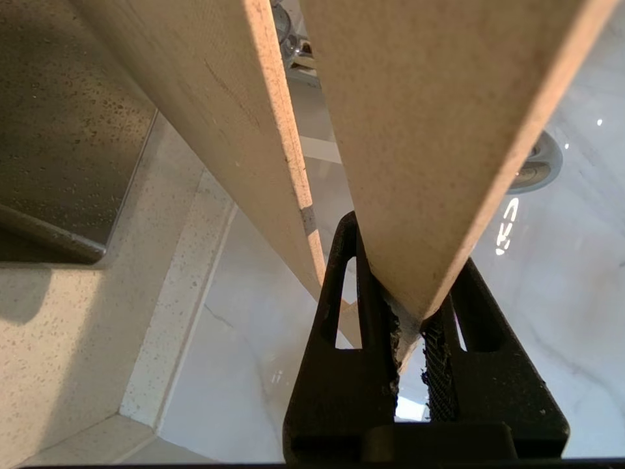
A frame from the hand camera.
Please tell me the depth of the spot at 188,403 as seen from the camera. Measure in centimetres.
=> 47.2 centimetres.
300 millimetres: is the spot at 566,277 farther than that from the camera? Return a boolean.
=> True
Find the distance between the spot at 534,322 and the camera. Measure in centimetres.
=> 41.4 centimetres.
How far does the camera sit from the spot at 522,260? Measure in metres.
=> 0.423 metres.
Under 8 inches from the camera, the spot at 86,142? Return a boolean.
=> False
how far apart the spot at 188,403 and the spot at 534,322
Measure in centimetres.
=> 38.2 centimetres.
